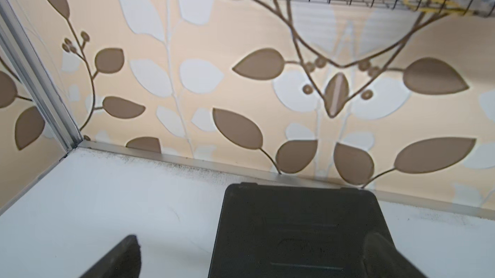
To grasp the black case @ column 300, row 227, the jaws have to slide right.
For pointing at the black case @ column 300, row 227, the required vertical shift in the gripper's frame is down.
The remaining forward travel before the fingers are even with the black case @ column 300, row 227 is 15.9 cm.
